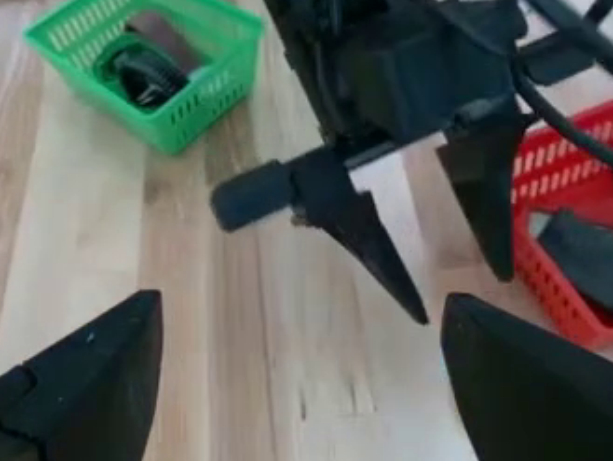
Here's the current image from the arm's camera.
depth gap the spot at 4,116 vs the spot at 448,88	240 mm
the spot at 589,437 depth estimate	72 mm
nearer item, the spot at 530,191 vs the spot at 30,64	the spot at 530,191
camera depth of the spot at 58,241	389 mm
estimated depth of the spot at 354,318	347 mm
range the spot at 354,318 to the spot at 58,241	200 mm
